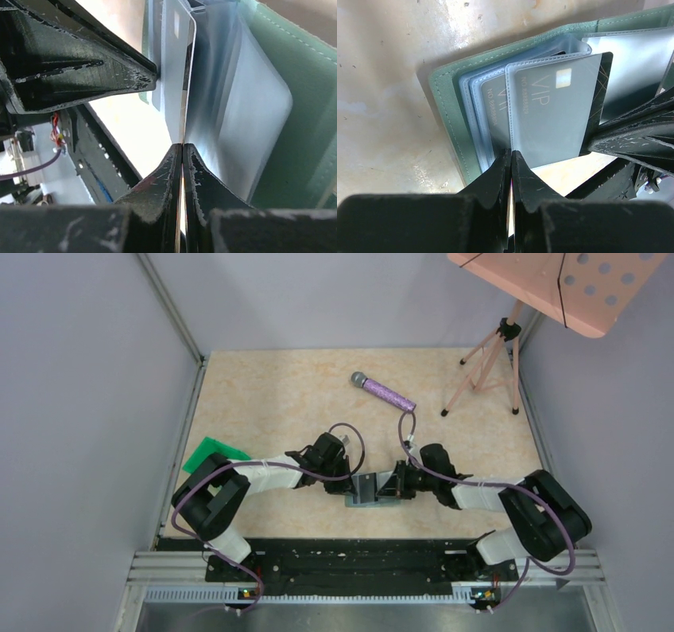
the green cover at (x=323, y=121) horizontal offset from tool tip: Right by 2 inches
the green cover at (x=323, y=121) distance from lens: 4 inches
